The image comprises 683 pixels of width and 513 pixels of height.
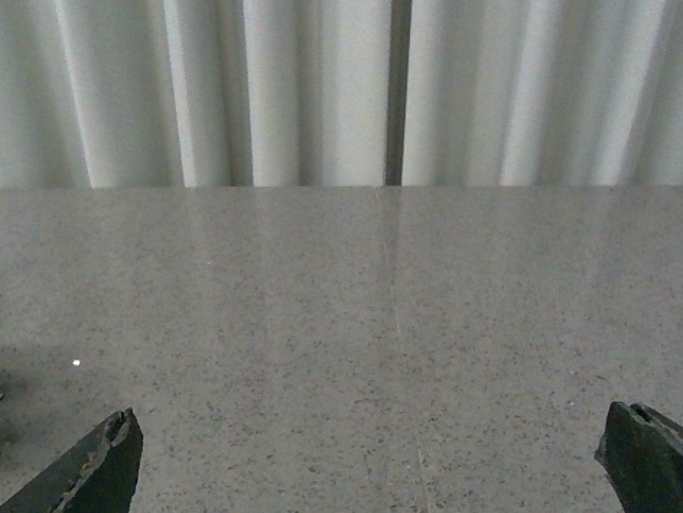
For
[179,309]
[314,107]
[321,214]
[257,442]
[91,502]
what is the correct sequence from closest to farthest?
[91,502] → [257,442] → [179,309] → [321,214] → [314,107]

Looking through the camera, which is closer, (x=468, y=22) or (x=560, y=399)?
(x=560, y=399)

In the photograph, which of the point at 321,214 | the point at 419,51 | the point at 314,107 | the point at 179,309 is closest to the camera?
the point at 179,309

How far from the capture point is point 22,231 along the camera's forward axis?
0.564 metres

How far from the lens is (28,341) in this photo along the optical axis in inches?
15.54

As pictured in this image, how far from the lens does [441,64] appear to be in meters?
0.659

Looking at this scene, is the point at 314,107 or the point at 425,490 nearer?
the point at 425,490

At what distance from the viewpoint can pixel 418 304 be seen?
0.455 meters

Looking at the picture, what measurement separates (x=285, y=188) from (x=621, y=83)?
40.2cm

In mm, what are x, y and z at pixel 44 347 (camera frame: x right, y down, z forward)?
(-209, 64, 388)

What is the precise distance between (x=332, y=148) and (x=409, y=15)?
0.550 feet

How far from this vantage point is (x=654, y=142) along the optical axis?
729 mm

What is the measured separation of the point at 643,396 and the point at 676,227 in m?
0.305

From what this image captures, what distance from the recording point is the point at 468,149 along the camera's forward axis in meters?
0.725

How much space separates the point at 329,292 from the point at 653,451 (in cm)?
38.5

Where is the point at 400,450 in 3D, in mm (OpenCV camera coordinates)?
(33, 107, 313)

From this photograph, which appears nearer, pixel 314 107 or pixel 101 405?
pixel 101 405

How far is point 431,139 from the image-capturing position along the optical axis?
0.695 m

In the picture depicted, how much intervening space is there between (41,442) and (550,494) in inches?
10.90

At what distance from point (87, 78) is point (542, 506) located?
0.611 meters

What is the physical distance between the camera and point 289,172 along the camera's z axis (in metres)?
0.713

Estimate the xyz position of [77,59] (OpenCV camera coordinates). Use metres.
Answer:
(-0.288, -0.214, 0.623)

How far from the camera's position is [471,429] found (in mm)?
329
